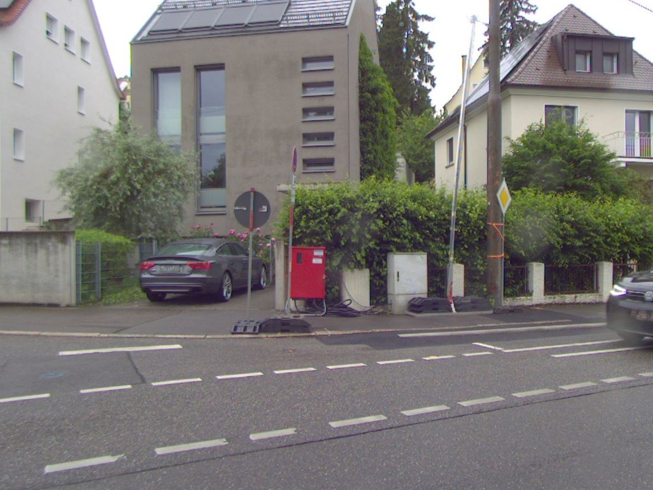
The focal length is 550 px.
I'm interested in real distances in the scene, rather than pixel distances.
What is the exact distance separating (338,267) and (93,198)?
25.1 ft

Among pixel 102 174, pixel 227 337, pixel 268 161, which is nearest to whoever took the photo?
pixel 227 337

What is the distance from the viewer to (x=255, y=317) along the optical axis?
9130 mm

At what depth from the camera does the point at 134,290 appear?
541 inches

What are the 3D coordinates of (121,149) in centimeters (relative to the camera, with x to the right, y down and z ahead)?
(-531, -237, 1478)

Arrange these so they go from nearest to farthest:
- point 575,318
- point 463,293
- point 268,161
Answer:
point 575,318 < point 463,293 < point 268,161

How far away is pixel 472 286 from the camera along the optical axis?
1255cm

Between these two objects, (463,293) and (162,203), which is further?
(162,203)

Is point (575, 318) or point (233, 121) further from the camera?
point (233, 121)

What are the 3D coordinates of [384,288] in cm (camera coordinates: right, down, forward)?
(124, 88, 1163)

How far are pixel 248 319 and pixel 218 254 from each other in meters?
3.25

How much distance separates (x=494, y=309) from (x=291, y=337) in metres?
5.00

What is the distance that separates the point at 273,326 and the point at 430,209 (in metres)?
4.79

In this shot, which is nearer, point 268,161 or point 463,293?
point 463,293

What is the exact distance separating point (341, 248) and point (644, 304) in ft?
18.4

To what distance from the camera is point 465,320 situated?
1010 centimetres

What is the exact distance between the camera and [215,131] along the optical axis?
64.5ft

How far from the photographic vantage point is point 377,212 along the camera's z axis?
11.6 metres

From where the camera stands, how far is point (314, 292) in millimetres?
10776

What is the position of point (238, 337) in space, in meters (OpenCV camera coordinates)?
(-1.33, 1.35, 8.49)

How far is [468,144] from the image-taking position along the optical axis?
27.6m

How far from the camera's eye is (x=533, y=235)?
522 inches

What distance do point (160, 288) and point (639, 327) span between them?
9378 mm
